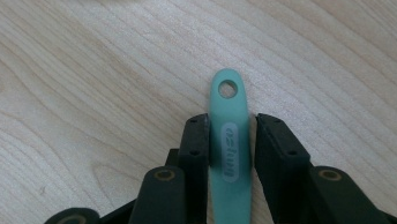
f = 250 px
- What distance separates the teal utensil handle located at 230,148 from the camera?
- 8.8 centimeters
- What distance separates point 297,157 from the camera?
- 6.8 centimeters
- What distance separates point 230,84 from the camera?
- 11.0 centimeters
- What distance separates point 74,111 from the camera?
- 11.5 centimeters
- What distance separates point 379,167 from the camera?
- 10.7 centimeters
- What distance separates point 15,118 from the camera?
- 11.7 centimeters
